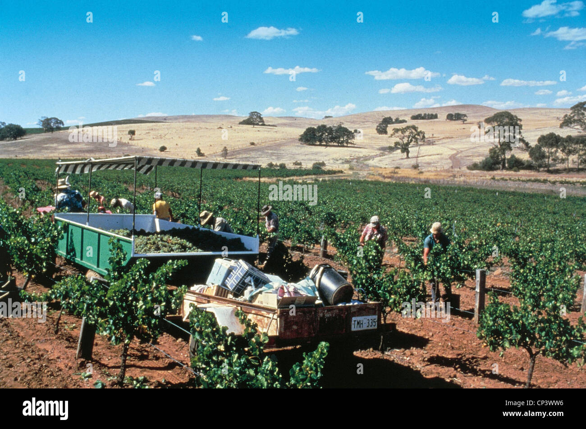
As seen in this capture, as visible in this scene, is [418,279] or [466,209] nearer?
[418,279]

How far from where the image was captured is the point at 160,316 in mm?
5199

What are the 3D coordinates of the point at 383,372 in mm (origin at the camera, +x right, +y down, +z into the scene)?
(1181, 2070, 6156)

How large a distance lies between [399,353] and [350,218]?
1093cm

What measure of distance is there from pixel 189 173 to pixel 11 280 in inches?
1799

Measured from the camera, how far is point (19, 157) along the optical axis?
68.5 metres

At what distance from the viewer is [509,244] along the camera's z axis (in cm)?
1270

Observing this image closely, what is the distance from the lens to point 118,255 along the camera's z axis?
19.5ft

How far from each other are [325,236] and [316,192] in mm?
15648

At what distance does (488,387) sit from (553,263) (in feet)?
21.6

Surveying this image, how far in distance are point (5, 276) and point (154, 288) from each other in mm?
3598

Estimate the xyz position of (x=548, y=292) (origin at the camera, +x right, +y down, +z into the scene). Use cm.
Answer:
(393, 120, 725)

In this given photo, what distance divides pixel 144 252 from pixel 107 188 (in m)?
18.9

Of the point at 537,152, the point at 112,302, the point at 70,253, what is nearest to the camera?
the point at 112,302

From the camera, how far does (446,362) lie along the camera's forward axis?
662cm

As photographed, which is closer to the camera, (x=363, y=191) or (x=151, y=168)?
(x=151, y=168)

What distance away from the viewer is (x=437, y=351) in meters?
7.04

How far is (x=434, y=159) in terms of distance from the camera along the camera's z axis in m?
71.4

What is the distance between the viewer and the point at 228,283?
640 cm

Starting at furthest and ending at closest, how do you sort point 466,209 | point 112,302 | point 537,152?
point 537,152
point 466,209
point 112,302

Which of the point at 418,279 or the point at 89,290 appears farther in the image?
the point at 418,279

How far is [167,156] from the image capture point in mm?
69000

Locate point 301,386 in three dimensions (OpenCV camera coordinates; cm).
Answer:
(7, 147, 403)
